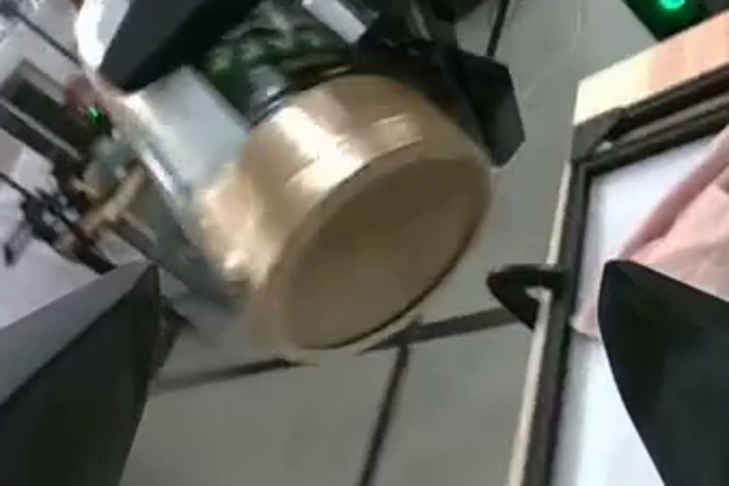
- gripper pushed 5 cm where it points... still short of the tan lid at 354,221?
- No
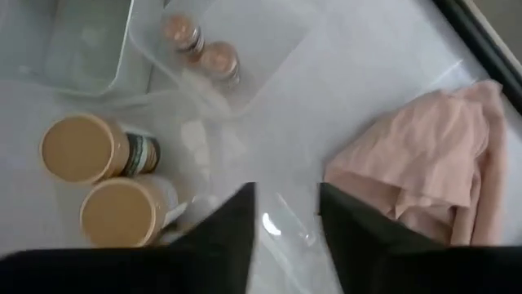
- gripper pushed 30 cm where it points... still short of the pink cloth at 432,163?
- No
